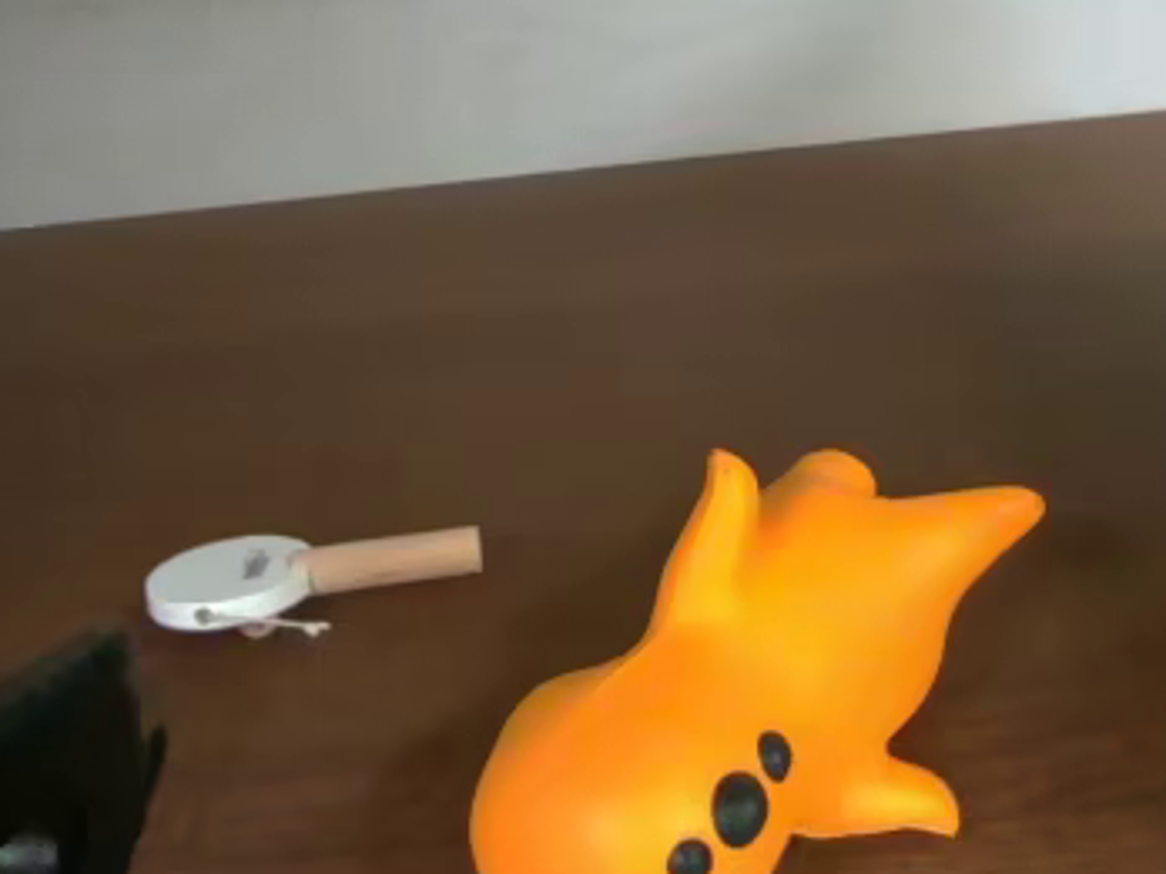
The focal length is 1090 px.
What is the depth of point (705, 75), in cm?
59.8
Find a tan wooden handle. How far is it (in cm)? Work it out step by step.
Pixel: (420, 557)
Endpoints: (307, 572), (480, 549)
Size in pixels = √((480 - 307)² + (572 - 549)²) = 175 px
True size ≈ 5.3 cm
Distance = focal length · true size / size in pixels = 1090 · 5.3 / 175 = 33.0 cm
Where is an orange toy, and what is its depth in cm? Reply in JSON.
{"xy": [688, 751], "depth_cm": 21.4}
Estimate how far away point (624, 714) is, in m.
0.221
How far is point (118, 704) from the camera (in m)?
0.091
